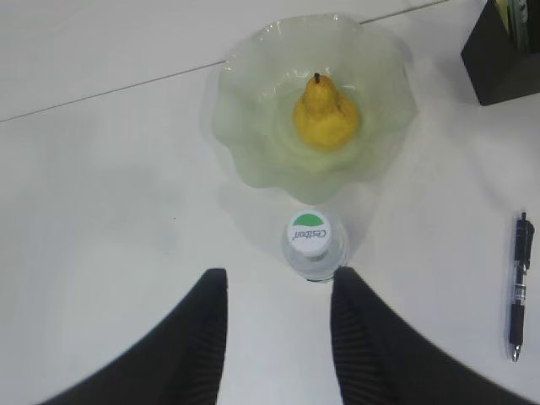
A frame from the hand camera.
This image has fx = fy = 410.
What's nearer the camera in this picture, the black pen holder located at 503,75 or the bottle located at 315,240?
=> bottle
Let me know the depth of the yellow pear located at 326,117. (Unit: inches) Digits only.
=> 16.9
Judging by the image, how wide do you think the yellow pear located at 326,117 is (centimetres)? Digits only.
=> 6.9
